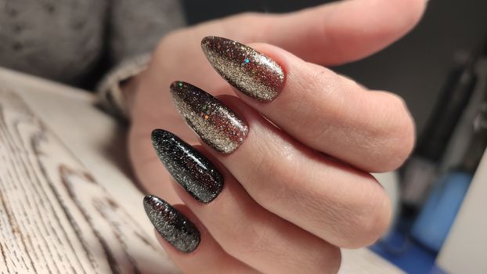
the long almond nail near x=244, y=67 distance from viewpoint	6.2in
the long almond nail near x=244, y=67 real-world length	0.8in
